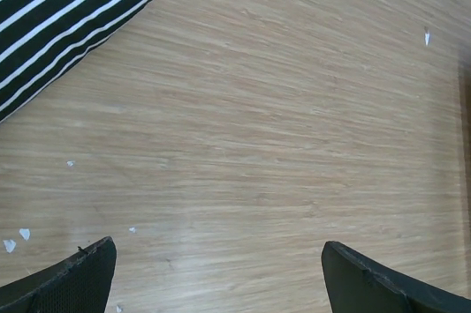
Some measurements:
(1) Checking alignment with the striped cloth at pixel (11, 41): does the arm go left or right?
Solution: Left, no doubt.
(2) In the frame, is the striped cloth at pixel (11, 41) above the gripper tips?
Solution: Yes.
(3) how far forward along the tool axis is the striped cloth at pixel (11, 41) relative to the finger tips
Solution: That'd be 0.094 m.
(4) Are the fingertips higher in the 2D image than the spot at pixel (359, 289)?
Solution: Yes.
